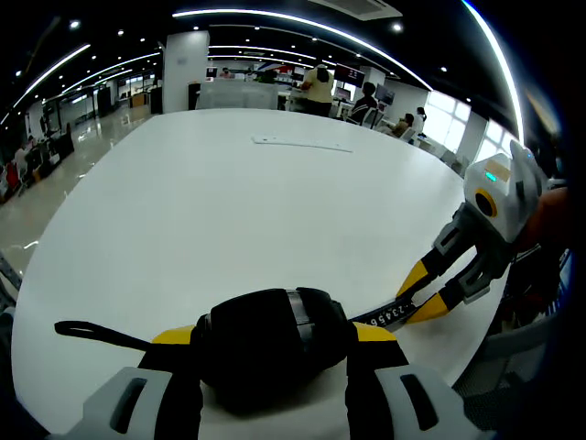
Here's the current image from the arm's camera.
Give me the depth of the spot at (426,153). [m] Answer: About 1.100 meters from the camera.
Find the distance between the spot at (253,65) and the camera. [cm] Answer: I'd estimate 410.2 centimeters.
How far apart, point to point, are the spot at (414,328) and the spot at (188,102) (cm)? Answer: My estimate is 576.2 centimeters.
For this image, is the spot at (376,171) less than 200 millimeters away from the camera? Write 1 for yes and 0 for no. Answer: 0
